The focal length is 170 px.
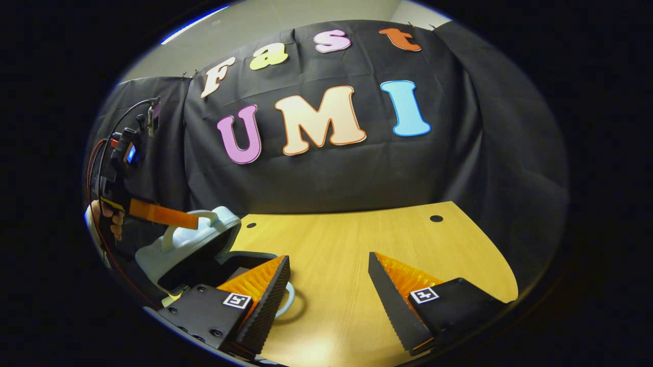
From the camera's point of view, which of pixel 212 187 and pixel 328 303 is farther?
pixel 212 187

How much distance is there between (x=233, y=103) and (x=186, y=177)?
0.678m

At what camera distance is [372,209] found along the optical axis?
0.747 m

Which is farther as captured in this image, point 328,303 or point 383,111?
point 383,111

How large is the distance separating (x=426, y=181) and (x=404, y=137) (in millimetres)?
260

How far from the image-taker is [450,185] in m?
0.669

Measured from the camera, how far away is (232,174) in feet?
2.609

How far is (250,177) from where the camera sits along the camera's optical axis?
0.786 m

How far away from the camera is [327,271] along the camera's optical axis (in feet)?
1.351

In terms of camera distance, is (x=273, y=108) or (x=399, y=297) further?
(x=273, y=108)

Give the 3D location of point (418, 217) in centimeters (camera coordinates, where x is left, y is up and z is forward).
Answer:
(-38.8, -14.6, 60.2)

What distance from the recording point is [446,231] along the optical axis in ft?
1.523

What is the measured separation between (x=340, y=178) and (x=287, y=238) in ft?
1.212

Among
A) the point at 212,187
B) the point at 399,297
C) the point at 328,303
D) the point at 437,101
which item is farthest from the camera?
the point at 212,187

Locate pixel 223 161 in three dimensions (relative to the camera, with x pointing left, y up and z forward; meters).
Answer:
(0.588, 0.165, 0.783)

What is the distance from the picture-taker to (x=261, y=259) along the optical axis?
1.350 ft

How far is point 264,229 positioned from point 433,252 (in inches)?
27.45

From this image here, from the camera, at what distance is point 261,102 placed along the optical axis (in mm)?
678

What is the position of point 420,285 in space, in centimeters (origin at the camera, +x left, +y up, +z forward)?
(-6.5, -7.7, 8.0)

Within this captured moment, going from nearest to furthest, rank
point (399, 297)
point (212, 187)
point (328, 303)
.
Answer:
1. point (399, 297)
2. point (328, 303)
3. point (212, 187)

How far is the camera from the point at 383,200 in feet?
2.386

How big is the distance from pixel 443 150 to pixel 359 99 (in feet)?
1.569
